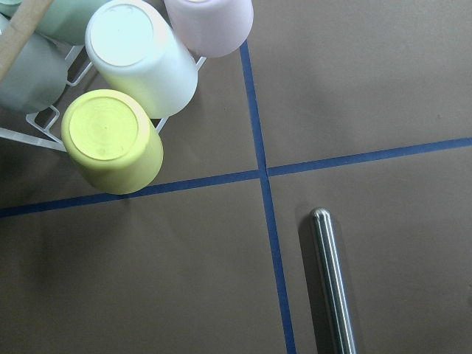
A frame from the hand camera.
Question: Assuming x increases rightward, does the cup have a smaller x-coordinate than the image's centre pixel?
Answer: yes

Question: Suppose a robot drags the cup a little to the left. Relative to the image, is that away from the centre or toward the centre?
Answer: away from the centre

